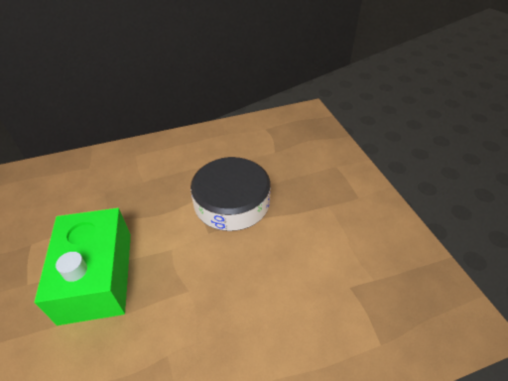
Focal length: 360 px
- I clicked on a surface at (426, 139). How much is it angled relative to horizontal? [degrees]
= 0
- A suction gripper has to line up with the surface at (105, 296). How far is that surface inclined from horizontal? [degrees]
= 89
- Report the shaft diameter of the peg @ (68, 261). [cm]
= 1.9
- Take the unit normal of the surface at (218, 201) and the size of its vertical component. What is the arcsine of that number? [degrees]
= 89
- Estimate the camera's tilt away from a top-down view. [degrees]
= 43
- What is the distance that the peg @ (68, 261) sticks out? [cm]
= 1.4
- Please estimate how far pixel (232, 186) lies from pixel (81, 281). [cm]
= 16.4
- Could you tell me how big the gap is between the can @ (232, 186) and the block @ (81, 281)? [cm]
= 7.1
